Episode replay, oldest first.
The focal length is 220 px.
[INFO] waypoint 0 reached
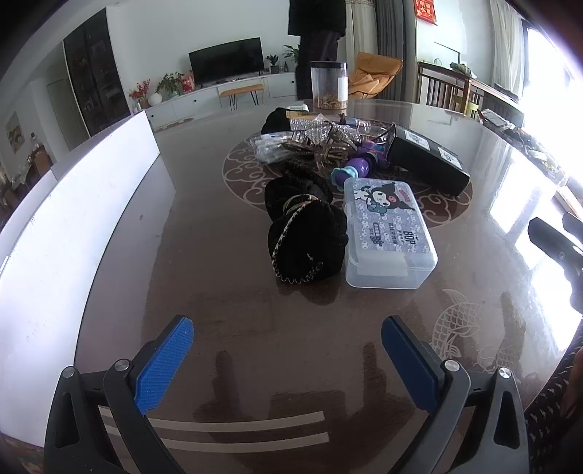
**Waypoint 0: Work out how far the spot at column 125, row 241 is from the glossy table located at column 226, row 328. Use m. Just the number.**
0.17

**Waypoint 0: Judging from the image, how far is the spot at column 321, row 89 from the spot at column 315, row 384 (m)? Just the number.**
0.50

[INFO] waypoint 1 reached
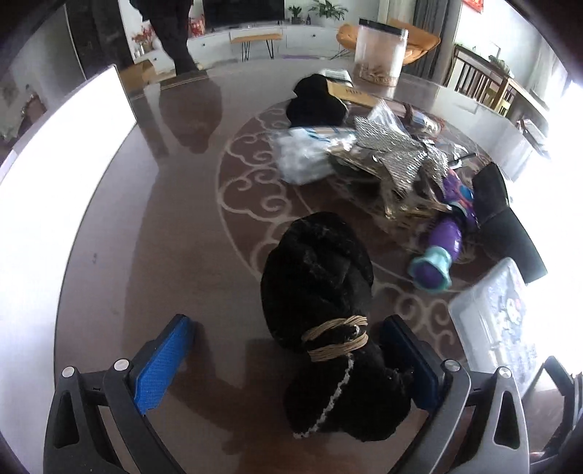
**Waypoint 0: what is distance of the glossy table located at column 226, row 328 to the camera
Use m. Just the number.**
0.14

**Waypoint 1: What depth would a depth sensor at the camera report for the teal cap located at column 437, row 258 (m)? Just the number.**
0.09

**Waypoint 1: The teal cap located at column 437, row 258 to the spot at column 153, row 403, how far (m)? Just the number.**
0.14

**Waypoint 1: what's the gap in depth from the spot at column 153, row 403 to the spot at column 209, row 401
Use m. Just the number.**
0.03

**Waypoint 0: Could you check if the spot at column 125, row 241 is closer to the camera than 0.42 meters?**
Yes.

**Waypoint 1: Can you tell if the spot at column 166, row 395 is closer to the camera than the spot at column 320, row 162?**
Yes.

